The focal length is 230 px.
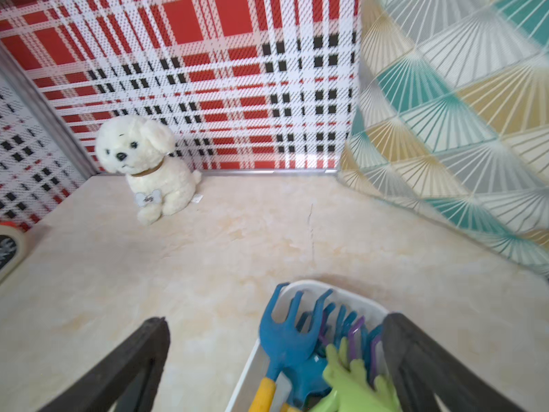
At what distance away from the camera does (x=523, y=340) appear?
0.998 feet

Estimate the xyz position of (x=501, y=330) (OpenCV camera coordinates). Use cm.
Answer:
(30.8, 15.7, 31.5)

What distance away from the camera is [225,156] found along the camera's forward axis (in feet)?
2.349

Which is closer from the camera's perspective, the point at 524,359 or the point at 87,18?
the point at 524,359

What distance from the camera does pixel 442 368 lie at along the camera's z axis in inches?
2.76

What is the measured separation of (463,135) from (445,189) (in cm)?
8.3

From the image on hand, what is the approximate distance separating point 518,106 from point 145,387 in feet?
1.314

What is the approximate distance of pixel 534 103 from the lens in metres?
0.248

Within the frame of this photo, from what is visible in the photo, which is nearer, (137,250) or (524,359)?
(524,359)

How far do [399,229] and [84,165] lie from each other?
0.993 m

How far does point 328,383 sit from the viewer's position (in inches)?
9.59

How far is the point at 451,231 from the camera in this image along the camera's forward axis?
0.432 meters

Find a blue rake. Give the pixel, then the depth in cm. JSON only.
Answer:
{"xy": [283, 343], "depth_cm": 27.3}

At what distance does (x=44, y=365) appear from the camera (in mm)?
367

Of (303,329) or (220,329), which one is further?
(220,329)

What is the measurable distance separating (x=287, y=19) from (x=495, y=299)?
0.575 meters

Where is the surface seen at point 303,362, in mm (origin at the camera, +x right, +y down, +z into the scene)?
(33, 166, 265)

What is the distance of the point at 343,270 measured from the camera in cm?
40.9
